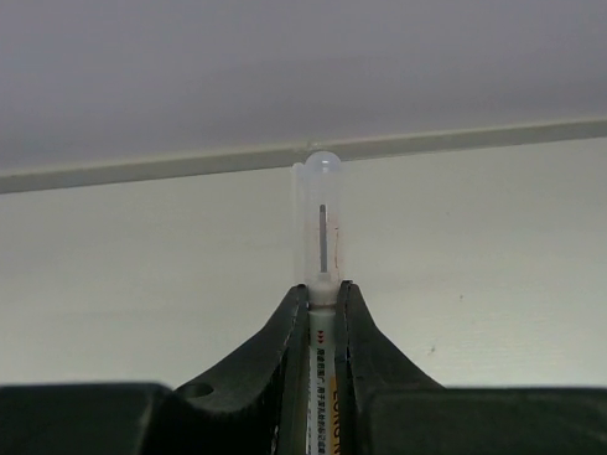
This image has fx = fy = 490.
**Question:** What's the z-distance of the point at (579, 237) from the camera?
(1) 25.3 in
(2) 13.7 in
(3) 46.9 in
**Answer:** 2

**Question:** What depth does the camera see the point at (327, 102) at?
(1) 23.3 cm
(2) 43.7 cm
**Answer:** 2

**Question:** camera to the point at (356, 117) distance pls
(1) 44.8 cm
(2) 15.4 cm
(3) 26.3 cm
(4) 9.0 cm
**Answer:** 1

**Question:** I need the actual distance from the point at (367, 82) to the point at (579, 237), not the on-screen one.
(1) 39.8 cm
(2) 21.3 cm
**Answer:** 2

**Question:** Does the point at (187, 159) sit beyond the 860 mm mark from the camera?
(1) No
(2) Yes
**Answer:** 1

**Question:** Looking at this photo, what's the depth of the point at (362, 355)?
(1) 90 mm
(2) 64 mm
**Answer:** 1

